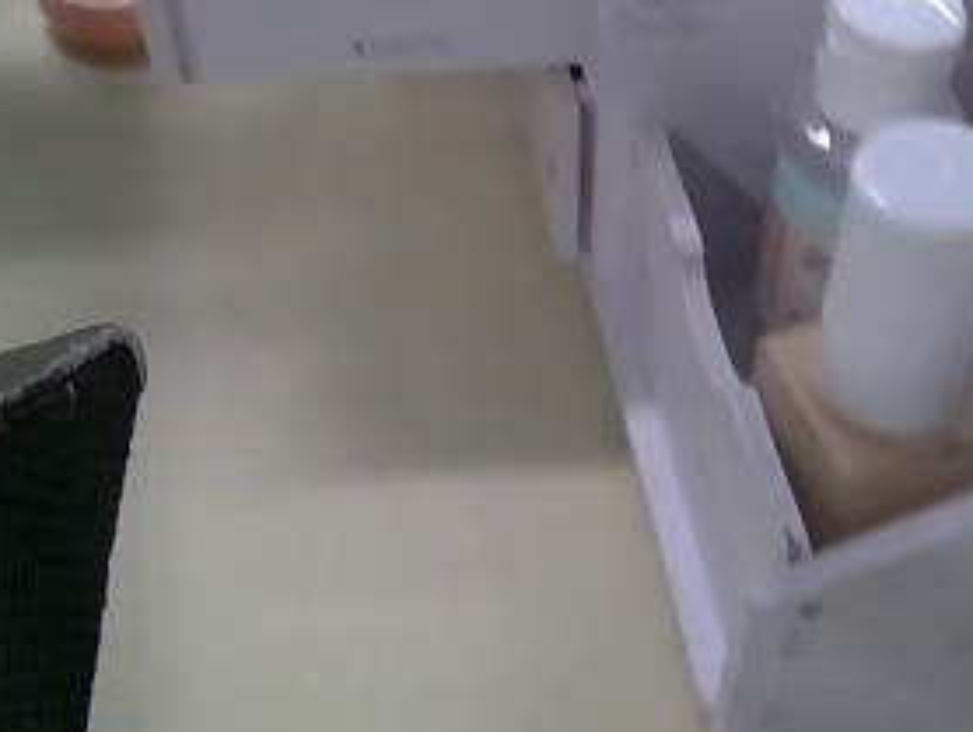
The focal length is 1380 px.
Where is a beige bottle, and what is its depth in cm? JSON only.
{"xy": [887, 418], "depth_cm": 20.7}
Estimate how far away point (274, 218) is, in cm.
34.1
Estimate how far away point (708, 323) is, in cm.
24.6
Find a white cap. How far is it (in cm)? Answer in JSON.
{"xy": [932, 208], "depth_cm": 18.8}
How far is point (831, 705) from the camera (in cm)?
22.8
